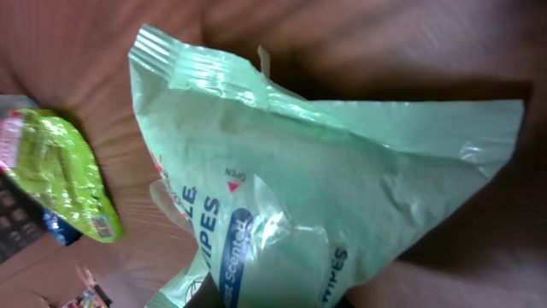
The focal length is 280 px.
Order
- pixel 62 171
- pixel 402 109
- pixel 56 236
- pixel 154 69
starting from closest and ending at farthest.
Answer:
1. pixel 402 109
2. pixel 154 69
3. pixel 62 171
4. pixel 56 236

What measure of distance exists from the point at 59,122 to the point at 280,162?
0.206 m

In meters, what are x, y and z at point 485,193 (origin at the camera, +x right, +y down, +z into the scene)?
(0.046, 0.009, 0.059)

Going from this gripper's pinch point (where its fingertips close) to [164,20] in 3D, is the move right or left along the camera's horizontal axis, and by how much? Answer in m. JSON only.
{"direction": "left", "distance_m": 0.037}

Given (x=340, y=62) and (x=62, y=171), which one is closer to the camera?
(x=340, y=62)

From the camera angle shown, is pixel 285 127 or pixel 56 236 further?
pixel 56 236

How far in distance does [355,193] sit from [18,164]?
28.1 cm

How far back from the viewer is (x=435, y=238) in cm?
7.0

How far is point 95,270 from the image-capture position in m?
0.667

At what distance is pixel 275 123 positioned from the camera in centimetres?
7.3

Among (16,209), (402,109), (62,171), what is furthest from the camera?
(16,209)

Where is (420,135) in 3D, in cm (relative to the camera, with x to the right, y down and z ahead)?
(3.2, -0.4, 5.8)

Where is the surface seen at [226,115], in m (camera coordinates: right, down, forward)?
(-0.012, -0.011, 0.078)

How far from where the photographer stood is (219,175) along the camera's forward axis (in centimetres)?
7.0

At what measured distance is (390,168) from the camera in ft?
0.200

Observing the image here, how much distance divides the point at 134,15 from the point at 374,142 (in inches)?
3.91

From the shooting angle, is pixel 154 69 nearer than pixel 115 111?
Yes

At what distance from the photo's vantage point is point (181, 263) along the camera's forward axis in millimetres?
211

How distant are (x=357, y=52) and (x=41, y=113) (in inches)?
10.16

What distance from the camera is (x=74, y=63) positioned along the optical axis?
162mm

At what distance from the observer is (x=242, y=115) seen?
0.077 meters

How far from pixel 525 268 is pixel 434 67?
4.9 centimetres

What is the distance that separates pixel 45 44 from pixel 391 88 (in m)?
0.214

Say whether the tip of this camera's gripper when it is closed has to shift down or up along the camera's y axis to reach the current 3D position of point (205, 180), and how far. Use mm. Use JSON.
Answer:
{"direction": "up", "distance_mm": 28}

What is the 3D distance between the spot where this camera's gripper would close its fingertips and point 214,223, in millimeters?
35

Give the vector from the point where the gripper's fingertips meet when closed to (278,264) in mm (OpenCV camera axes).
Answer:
(2, -10, -34)

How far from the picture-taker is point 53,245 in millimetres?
820
